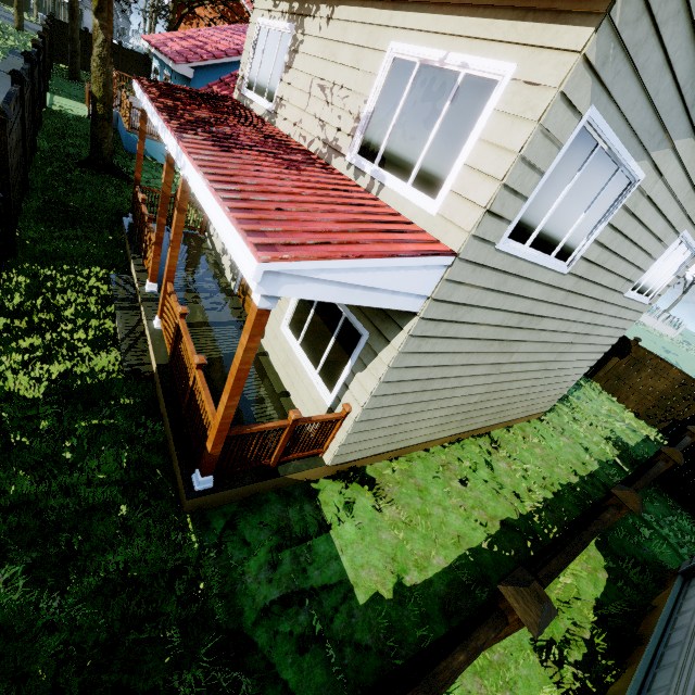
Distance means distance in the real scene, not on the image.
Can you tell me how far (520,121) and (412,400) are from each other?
356cm

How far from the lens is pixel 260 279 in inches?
101

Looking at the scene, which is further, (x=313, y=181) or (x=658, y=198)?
(x=658, y=198)

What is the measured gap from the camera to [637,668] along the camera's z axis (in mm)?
4578

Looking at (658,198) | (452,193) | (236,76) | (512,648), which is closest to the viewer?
(452,193)

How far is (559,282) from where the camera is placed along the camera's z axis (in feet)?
16.8

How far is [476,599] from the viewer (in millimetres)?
4906

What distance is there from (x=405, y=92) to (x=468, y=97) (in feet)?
3.14

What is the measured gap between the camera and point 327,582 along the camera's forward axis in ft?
14.0

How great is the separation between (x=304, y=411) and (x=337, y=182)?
3471 mm

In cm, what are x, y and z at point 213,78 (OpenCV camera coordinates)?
(-548, -1099, 1420)

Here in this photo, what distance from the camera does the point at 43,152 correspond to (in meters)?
10.9

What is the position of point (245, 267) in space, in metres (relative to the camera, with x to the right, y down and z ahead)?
(-0.77, -0.60, 2.63)

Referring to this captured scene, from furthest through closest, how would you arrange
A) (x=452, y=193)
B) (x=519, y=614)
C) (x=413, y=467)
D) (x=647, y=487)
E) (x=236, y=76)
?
1. (x=236, y=76)
2. (x=647, y=487)
3. (x=413, y=467)
4. (x=452, y=193)
5. (x=519, y=614)

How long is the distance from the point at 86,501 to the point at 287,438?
229 cm

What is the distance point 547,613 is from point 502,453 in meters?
6.09

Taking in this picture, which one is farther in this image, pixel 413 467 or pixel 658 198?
pixel 413 467

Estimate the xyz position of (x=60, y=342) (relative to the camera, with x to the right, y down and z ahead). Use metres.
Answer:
(-4.51, -0.08, 5.46)

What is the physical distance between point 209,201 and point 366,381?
273 centimetres

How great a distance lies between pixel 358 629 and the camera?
158 inches

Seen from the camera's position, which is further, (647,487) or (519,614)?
(647,487)

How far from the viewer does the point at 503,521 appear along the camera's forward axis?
6.36 metres

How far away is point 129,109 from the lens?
44.6 ft
